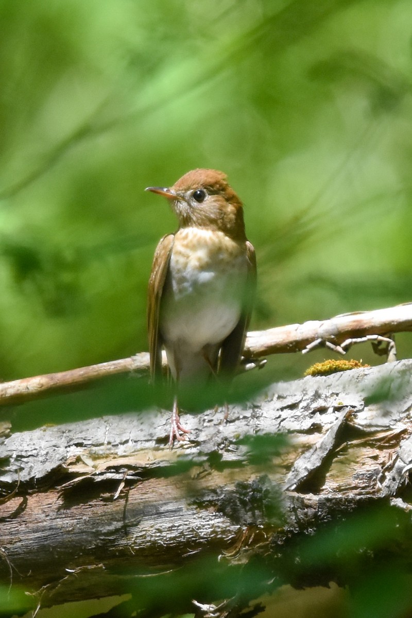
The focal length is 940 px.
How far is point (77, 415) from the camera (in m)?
0.243
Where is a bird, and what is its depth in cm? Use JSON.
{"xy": [200, 287], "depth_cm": 47.7}
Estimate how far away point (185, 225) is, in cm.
49.4
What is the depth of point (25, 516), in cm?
38.7
